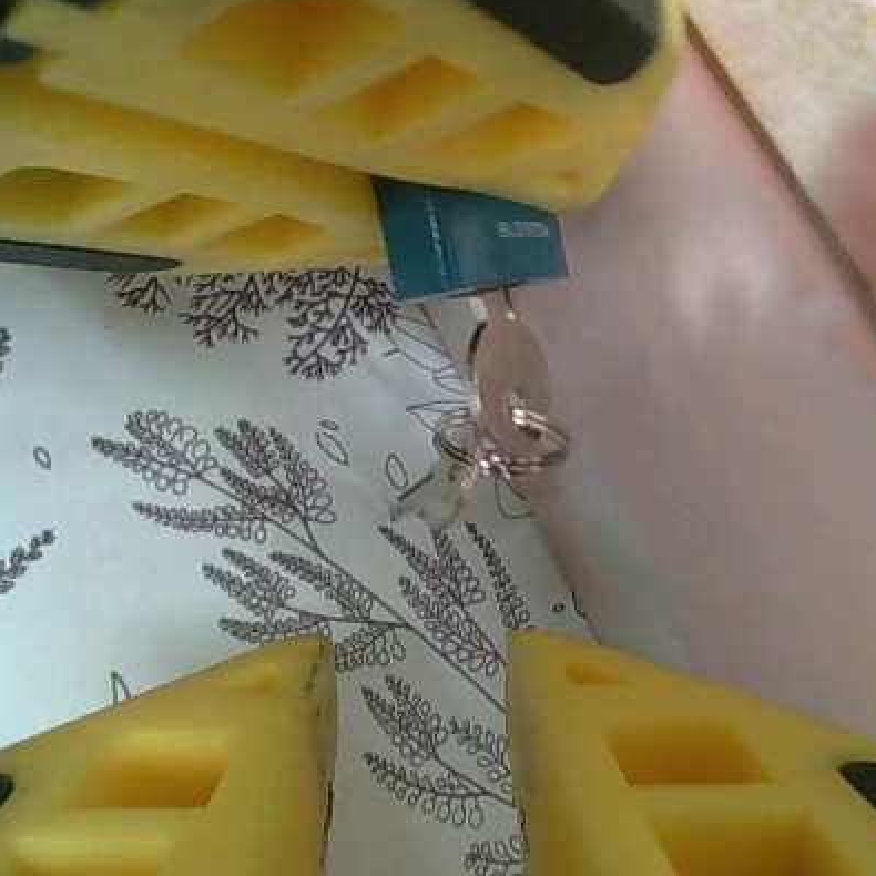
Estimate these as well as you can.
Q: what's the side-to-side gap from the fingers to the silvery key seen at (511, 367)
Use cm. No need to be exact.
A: right 1
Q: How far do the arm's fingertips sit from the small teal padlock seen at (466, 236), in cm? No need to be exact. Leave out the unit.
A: 5
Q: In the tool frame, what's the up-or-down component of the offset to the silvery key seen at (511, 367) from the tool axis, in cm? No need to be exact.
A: up 3
